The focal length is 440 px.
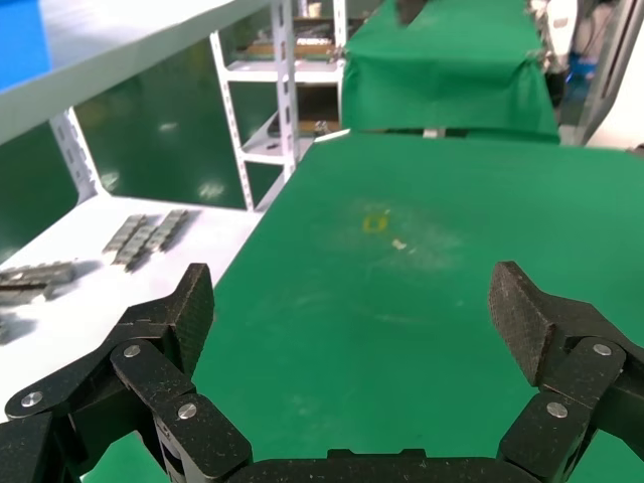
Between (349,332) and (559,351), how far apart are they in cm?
34.5

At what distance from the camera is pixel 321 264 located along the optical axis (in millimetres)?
537

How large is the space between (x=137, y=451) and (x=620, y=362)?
1.221ft

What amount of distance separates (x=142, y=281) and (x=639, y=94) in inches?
73.12

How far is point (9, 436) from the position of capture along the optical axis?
82mm

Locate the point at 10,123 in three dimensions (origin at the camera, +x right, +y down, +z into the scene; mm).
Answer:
(-180, -68, 250)

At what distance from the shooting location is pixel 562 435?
79 millimetres

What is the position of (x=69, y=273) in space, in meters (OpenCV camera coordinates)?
(-0.407, 0.051, 0.699)

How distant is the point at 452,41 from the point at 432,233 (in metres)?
1.00

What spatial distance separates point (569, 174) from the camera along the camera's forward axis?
0.68m

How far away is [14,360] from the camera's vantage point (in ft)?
1.87

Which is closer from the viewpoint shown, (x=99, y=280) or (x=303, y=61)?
(x=99, y=280)

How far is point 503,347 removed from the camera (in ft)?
1.41

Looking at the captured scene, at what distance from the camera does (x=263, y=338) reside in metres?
0.45

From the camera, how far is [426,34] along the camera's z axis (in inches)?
55.48

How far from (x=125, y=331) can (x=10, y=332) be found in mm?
638

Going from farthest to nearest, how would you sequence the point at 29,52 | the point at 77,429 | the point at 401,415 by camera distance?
the point at 401,415 > the point at 29,52 > the point at 77,429

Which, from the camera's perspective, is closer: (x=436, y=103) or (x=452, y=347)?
(x=452, y=347)

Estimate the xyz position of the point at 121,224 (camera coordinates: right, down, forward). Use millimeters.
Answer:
(-379, -31, 822)

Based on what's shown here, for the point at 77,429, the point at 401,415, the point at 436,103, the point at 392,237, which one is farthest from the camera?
the point at 436,103

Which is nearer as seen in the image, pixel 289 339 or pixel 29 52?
pixel 29 52

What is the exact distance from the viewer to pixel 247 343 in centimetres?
44.5

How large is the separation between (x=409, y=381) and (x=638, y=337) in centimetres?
23.8
